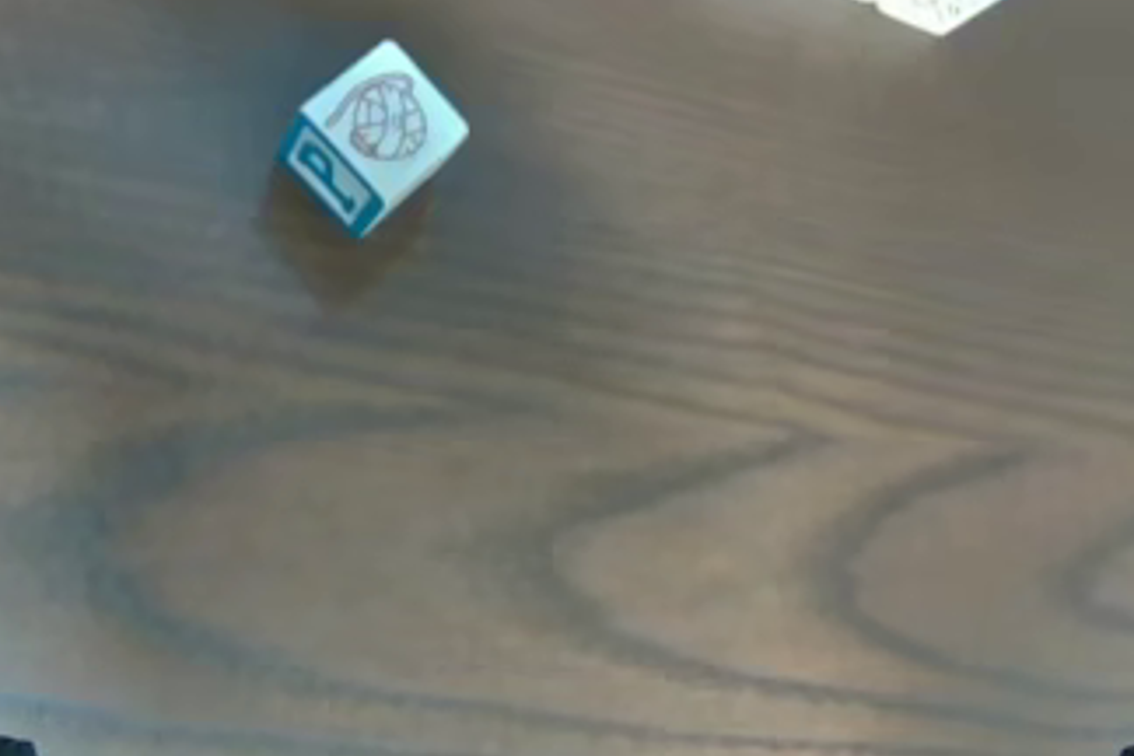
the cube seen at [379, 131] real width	1.6 in
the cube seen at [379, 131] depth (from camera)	10.5 in
